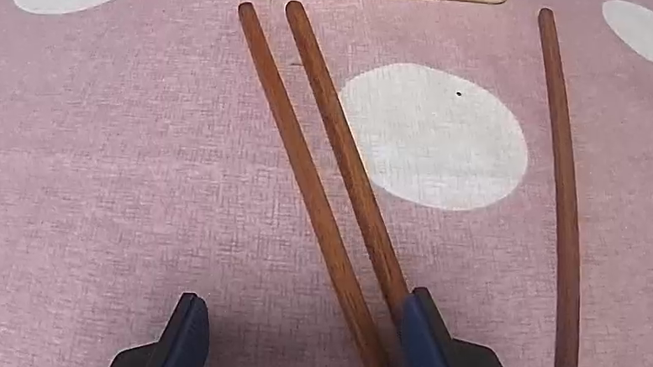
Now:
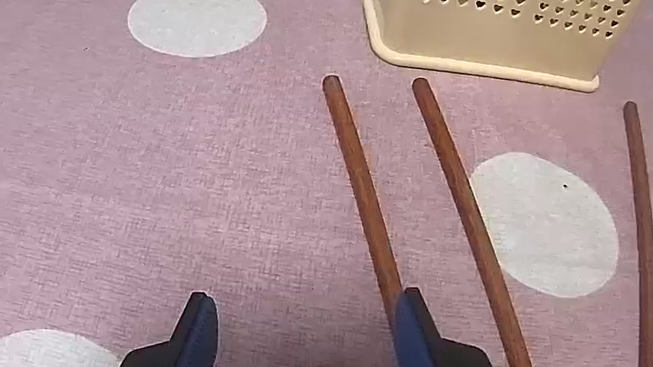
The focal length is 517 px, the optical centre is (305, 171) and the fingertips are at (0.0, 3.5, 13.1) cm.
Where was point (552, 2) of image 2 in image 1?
out of view
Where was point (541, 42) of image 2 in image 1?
out of view
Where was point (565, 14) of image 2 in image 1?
out of view
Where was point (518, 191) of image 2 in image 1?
[399, 101]
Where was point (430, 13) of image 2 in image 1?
out of view
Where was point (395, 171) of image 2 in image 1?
[253, 91]
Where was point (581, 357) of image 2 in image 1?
[477, 277]
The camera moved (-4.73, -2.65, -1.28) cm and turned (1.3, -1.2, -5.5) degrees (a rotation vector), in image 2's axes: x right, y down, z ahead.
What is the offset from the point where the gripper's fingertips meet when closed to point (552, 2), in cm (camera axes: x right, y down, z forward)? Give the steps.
Same point in image 1: out of view, so can't triangulate
Depth by eye ≈ 21.4 cm
Right of the camera ≈ 11.6 cm
Down from the camera ≈ -7.9 cm
Offset = (right, down, depth) - fingertips = (11.6, -7.9, 21.4) - (0.0, 3.5, 13.1) = (11.6, -11.4, 8.3) cm
If I closed now, would that point be between the fingertips? no
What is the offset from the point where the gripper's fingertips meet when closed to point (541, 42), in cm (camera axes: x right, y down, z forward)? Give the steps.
Same point in image 1: out of view, so can't triangulate
Depth by eye ≈ 23.4 cm
Right of the camera ≈ 11.8 cm
Down from the camera ≈ -6.5 cm
Offset = (right, down, depth) - fingertips = (11.8, -6.5, 23.4) - (0.0, 3.5, 13.1) = (11.8, -10.0, 10.3) cm
If I closed now, would that point be between the fingertips? no
